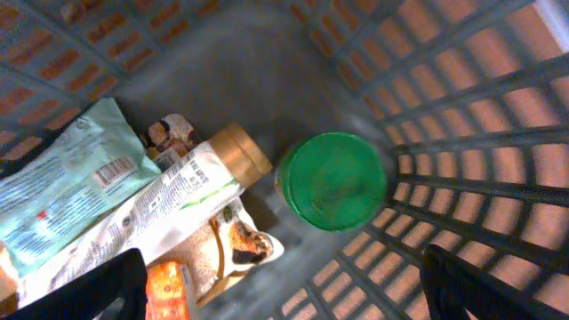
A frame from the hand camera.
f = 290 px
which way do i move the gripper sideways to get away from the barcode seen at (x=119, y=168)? Right
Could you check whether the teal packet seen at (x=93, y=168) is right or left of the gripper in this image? Left
